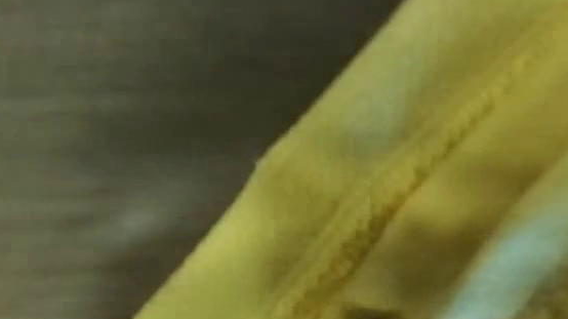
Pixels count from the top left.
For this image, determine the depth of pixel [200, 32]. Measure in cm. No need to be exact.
12 cm.
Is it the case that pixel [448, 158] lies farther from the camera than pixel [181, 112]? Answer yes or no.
No.
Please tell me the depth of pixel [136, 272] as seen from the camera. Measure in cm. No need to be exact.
14 cm.
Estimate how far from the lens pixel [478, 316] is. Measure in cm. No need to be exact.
10 cm.
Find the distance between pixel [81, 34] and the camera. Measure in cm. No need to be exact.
13 cm.
